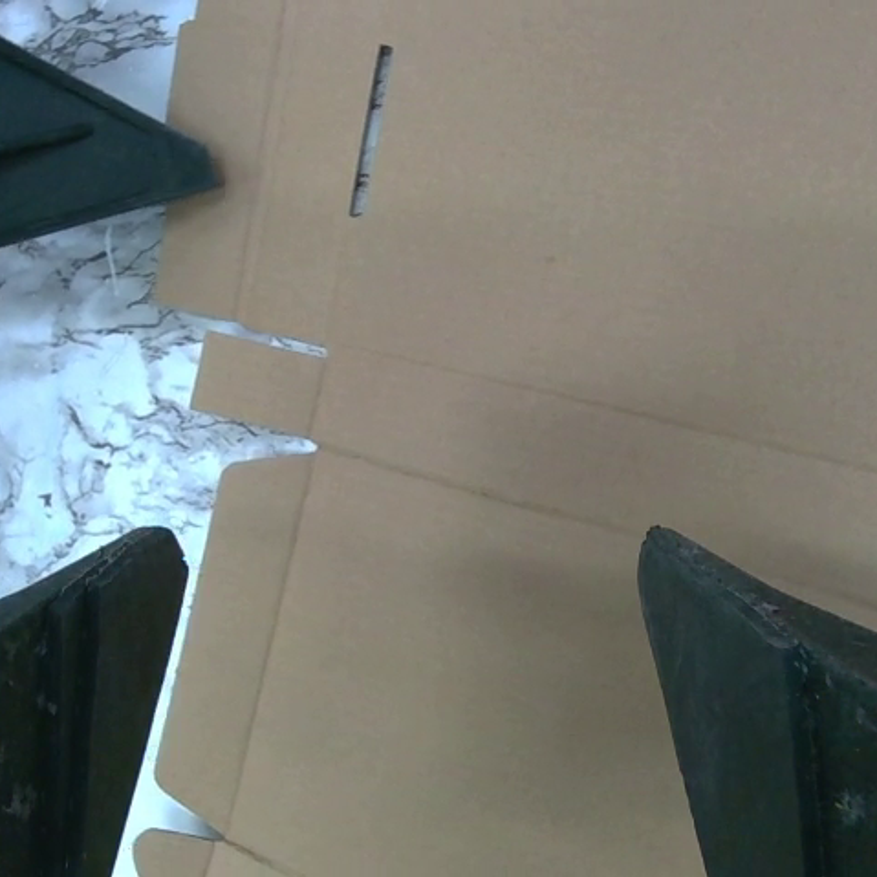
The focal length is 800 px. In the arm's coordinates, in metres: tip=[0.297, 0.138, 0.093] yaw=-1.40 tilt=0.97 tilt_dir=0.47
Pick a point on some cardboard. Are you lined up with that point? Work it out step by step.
Cardboard: at (729, 292)
Going straight down, the gripper lands at: (529, 519)
Error right in the picture: about 0.054 m
Error up in the picture: about 0.058 m
Picture right, in the arm's axes = (cos(yaw), sin(yaw)) = (cos(-1.40), sin(-1.40)) = (0.170, -0.985)
Picture up, in the arm's axes = (-sin(yaw), cos(yaw)) = (0.985, 0.170)
Move = error right * picture right + error up * picture up = 0.054 * (0.170, -0.985) + 0.058 * (0.985, 0.170) = (0.066, -0.043) m
Target = tip + move = (0.297, 0.138) + (0.066, -0.043) = (0.363, 0.095) m
Length of the move = sqrt(0.066^2 + (-0.043)^2) = 0.079 m
Lined up (within 0.02 m)? 0.079 >= 0.02, so no
